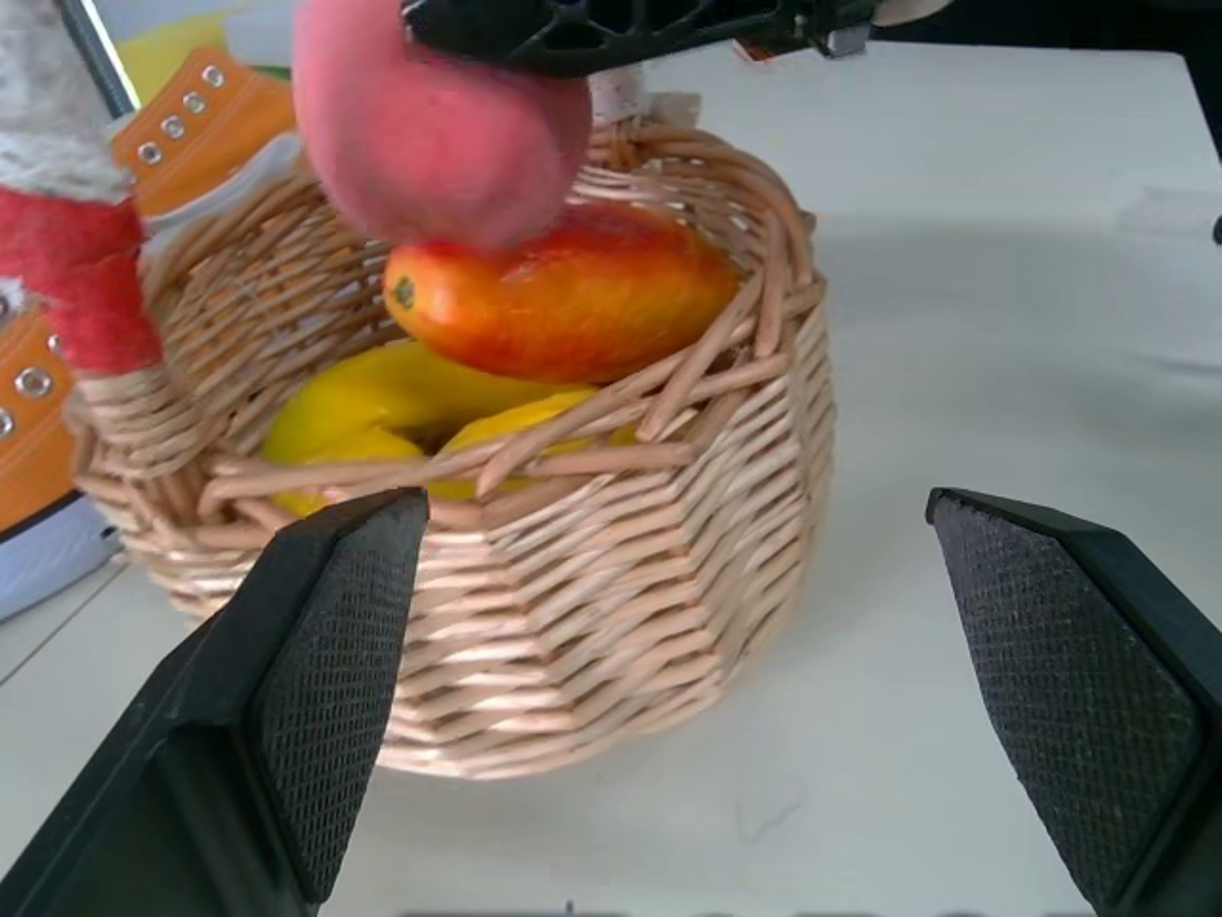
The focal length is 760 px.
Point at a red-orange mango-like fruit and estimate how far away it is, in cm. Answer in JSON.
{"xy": [564, 295], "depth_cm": 19.2}
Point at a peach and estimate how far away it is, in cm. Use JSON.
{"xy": [442, 115], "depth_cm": 14.5}
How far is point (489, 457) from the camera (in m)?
0.140
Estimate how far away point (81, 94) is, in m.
0.112
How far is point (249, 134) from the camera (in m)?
0.416
